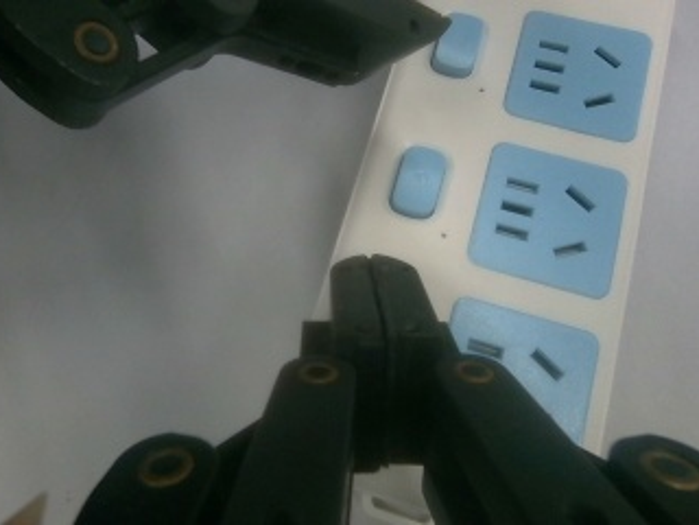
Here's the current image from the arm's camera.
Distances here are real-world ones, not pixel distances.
Q: How far would I have to move to get from the spot at (193, 77) to the spot at (680, 68) in a straight line?
A: 164 mm
Q: distance between the spot at (361, 252) and the spot at (691, 136)?
A: 120 mm
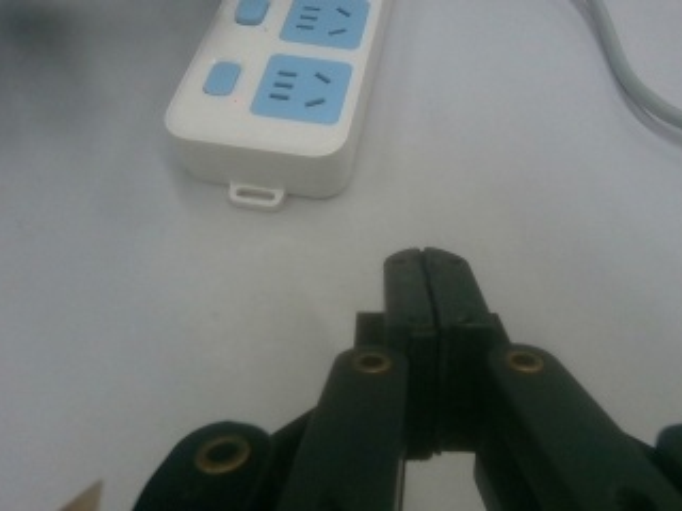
Q: How far would I have to move to get from the spot at (47, 126) to the spot at (591, 339) in a straight line?
A: 244 mm
Q: distance between the spot at (77, 45) and the spot at (403, 384)?
A: 253 mm
